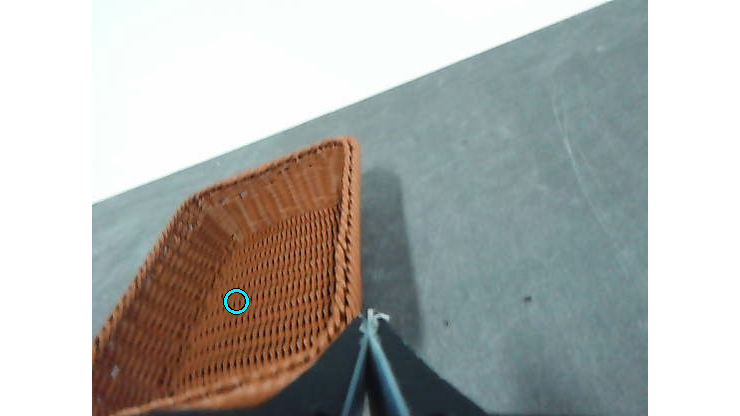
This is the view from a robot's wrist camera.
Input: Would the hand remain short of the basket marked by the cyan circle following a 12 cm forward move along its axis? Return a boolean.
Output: True
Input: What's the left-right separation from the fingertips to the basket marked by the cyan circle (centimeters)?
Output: Left 11 cm
